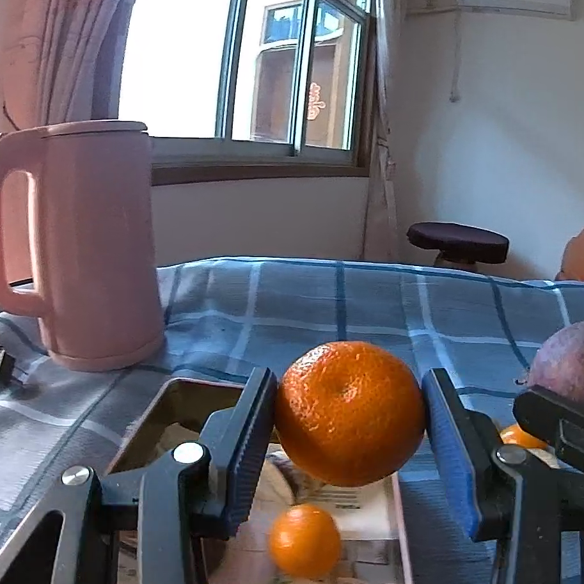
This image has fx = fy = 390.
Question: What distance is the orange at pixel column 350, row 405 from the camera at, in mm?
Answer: The orange at pixel column 350, row 405 sits about 101 mm away.

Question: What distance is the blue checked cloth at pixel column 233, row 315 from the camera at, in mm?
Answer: The blue checked cloth at pixel column 233, row 315 sits about 423 mm away.

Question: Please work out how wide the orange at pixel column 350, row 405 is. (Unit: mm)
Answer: Somewhere near 42 mm.

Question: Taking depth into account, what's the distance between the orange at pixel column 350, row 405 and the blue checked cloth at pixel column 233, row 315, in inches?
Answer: About 13.6 in, straight-line.

